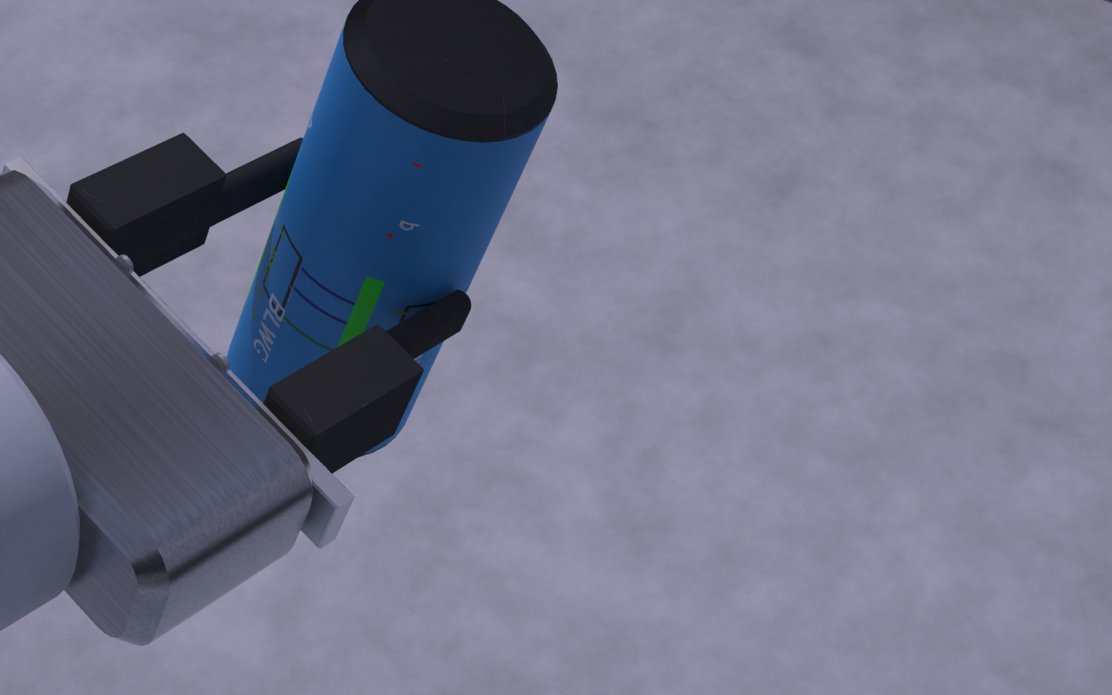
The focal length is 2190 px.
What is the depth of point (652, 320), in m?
1.574
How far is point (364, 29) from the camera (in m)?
0.510
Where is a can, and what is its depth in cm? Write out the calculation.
Location: (394, 179)
Edge pixels: (292, 170), (490, 240)
Size in the image = √((490 - 292)² + (240 - 170)²) = 210 px
Real size ≈ 5.2 cm
Depth = focal length · real size / size in the image = 2190 · 5.2 / 210 = 54.2 cm
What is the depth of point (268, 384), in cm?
57.8
